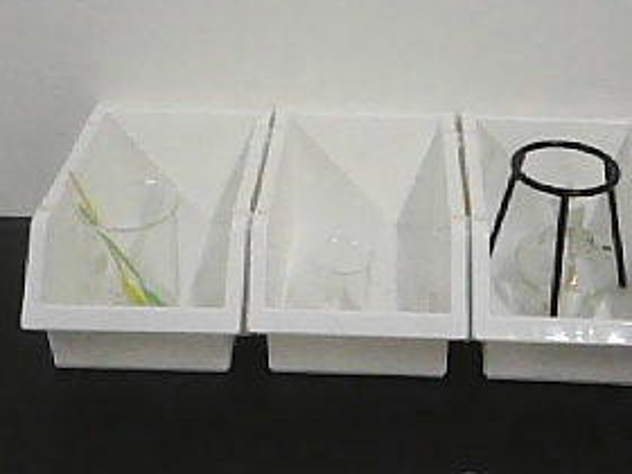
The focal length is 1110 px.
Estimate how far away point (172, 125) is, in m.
0.960
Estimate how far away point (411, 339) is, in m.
0.785
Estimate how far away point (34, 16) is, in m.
0.933
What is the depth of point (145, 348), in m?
0.804
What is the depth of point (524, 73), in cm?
93.6
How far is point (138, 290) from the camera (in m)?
0.881
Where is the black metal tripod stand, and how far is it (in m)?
(612, 165), 0.939 m
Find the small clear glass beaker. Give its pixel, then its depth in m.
(341, 265), 0.926 m
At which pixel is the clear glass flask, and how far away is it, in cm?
(583, 287), 89.0 cm
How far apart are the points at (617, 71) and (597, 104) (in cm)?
3.4
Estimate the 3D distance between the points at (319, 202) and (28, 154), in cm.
26.2
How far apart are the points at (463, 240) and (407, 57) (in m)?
0.206
